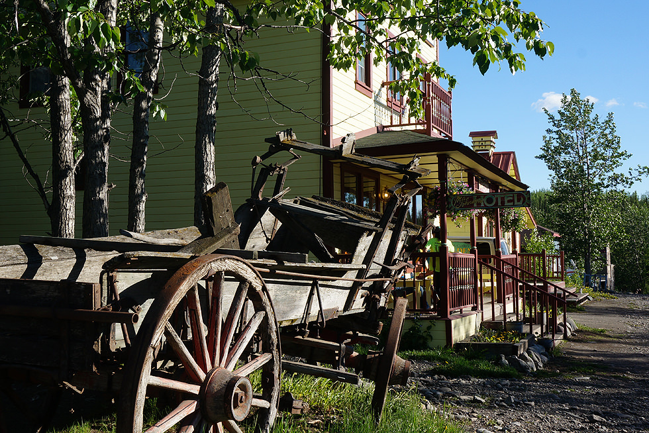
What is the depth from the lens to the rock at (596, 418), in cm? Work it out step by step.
Edges: (589, 420), (606, 420)
True span across the line of sight ≈ 18.4 cm
Apparent span = 606 - 589 = 17 px
Focal length ≈ 580 px
Distance = focal length * true span / apparent span = 580 * 18.4 / 17 = 627.8 cm
